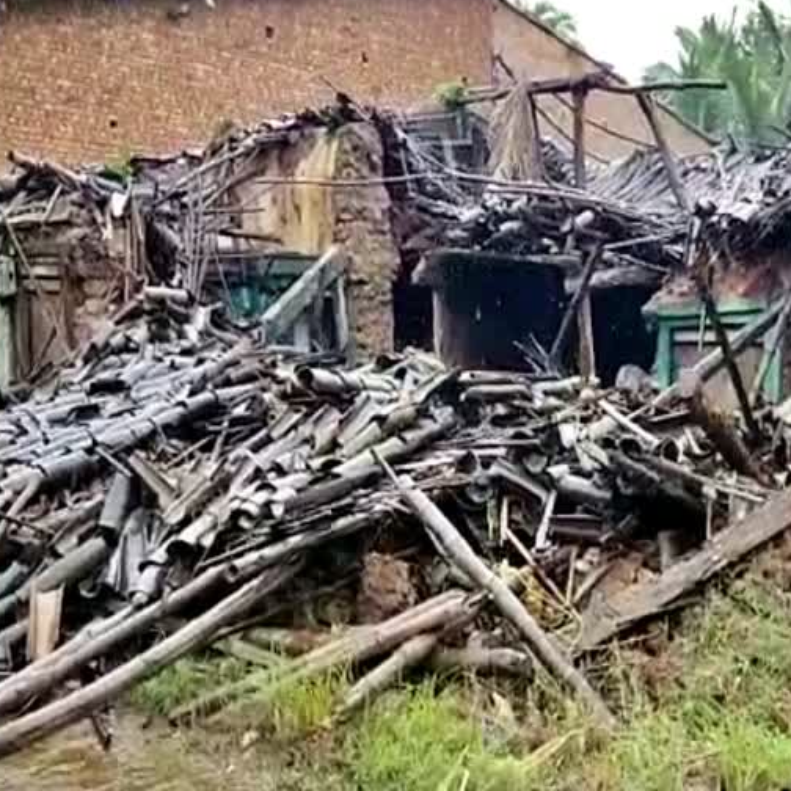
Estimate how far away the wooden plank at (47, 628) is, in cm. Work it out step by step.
Edge pixels: (46, 591), (41, 658)
Physical size ≈ 31.1 cm
Apparent size = √((46 - 41)² + (658 - 591)²) = 67 px
Focal length ≈ 1370 px
Distance = focal length × physical size / apparent size = 1370 × 31.1 / 67 = 635.9 cm
